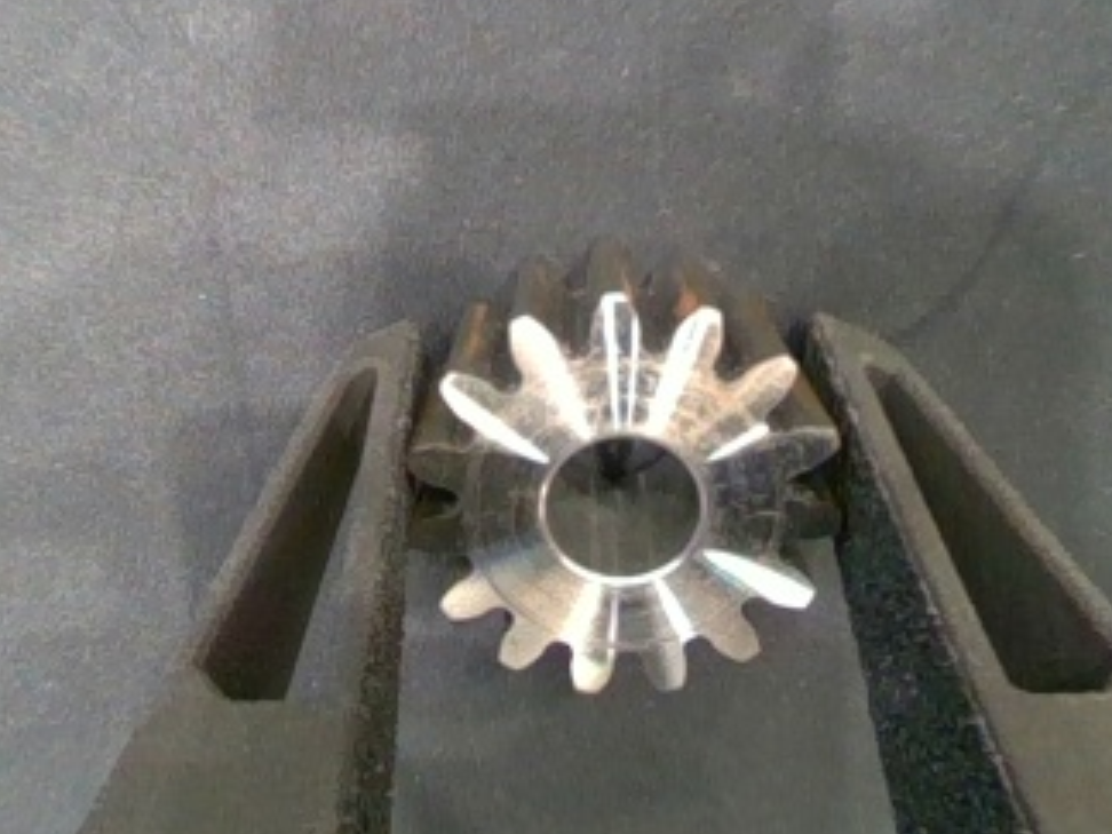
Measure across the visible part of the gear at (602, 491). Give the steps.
Actual span ≈ 3.0 cm
Edges: (463, 494), (789, 489)
Apparent span = √((789 - 463)² + (494 - 489)²) = 326 px
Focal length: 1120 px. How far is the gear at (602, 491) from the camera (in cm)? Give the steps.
Distance = focal length · actual span / apparent span = 1120 · 3.0 / 326 = 10.3 cm
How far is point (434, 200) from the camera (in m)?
0.121
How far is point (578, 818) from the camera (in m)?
0.152
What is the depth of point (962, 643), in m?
0.079
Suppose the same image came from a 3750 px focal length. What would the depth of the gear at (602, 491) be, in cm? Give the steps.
Distance = focal length · actual span / apparent span = 3750 · 3.0 / 326 = 34.5 cm
